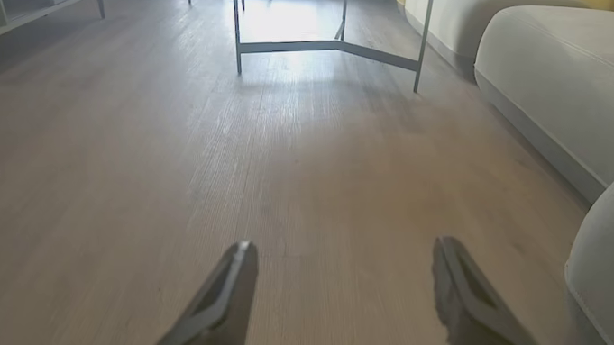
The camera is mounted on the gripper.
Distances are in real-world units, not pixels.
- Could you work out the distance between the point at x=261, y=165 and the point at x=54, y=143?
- ~0.57 metres
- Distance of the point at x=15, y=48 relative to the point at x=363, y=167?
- ~1.67 metres
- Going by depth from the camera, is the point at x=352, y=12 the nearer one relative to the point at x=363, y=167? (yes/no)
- no
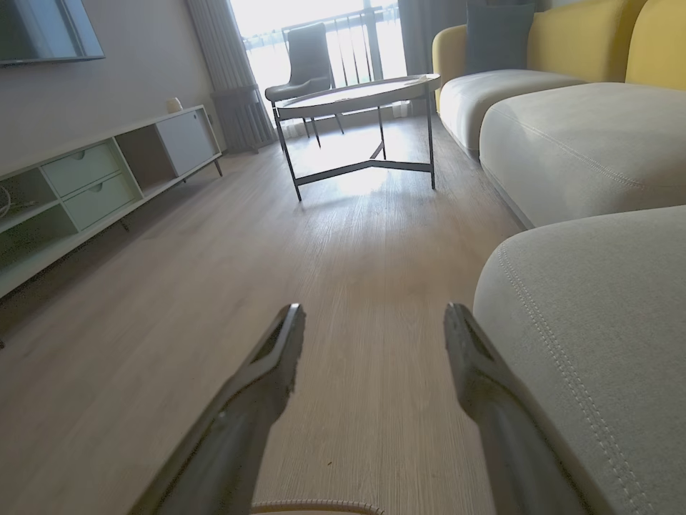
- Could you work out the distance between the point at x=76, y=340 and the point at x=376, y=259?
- ~0.99 metres
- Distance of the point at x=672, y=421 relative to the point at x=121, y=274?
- ~1.75 metres
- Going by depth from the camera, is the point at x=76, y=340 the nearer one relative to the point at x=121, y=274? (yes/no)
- yes
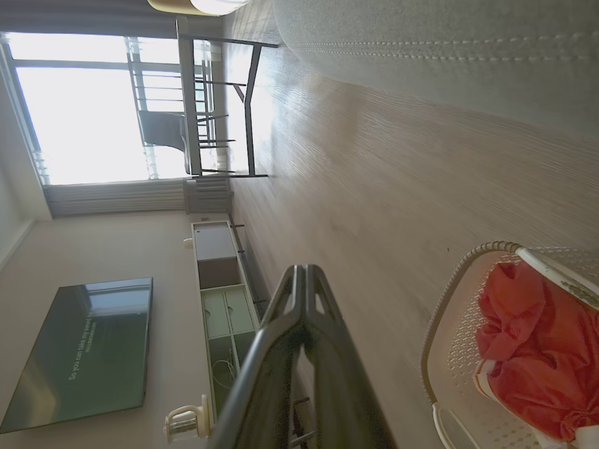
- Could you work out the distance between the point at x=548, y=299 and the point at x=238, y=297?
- ~1.93 metres
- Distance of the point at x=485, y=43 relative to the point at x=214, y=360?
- ~2.05 metres
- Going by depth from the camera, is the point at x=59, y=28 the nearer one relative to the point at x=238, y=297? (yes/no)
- no
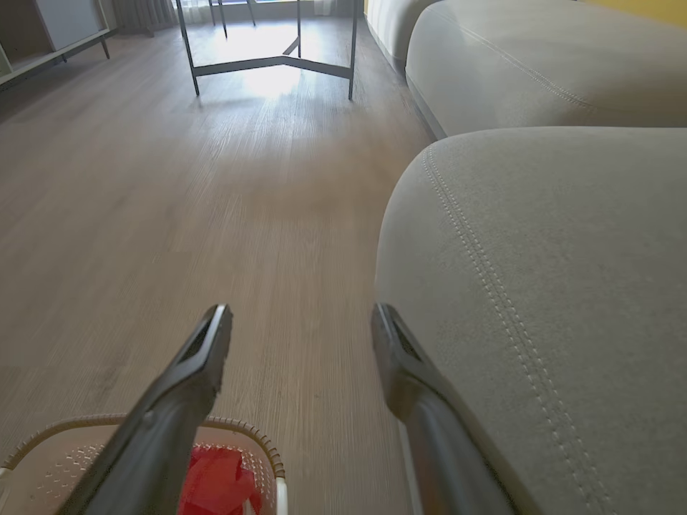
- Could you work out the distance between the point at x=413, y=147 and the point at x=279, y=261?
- ~0.64 metres
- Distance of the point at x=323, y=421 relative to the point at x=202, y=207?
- ~0.63 metres
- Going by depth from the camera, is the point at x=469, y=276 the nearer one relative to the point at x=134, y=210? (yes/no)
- yes
